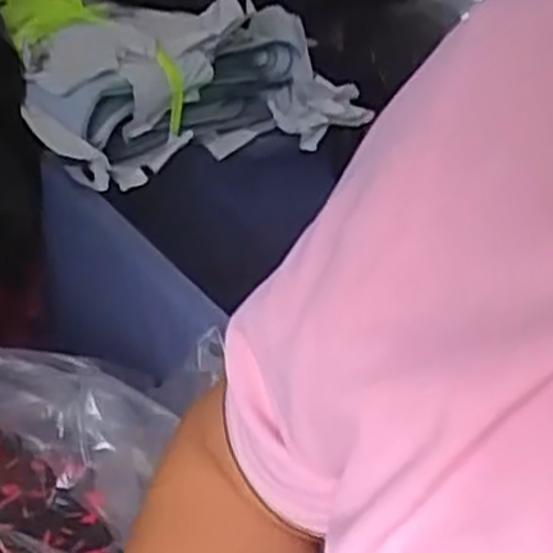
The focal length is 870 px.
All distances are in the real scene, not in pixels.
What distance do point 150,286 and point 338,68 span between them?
0.546 meters

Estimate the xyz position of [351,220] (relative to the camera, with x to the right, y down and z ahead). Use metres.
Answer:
(0.020, -0.015, 0.245)

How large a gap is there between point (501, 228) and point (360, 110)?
3.535ft

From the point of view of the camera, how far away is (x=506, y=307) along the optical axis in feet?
0.692

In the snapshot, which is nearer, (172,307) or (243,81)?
(172,307)

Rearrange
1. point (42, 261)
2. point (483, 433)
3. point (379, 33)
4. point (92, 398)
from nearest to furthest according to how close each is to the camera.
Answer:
point (483, 433) < point (92, 398) < point (42, 261) < point (379, 33)

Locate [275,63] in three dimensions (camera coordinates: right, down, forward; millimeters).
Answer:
(-3, -294, 1256)

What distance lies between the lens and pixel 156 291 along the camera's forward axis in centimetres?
98.5

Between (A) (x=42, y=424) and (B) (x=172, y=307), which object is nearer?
(A) (x=42, y=424)

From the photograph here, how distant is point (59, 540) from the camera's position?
629 millimetres

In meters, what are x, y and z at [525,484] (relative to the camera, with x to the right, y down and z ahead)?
(0.057, 0.047, 0.198)

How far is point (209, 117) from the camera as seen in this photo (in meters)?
1.183

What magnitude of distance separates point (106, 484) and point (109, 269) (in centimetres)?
40.3

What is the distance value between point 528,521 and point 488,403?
28 mm

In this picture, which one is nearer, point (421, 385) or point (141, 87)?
point (421, 385)

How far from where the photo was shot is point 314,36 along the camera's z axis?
1.352m

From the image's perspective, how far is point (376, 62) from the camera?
137.7 cm

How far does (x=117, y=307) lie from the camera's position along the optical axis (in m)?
1.008

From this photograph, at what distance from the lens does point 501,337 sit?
20.6cm

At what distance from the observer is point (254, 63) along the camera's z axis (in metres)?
1.223

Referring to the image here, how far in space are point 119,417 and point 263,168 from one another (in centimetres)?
68.7

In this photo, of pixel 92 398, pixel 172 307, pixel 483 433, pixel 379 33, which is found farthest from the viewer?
pixel 379 33

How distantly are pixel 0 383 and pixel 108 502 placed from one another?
5.92 inches
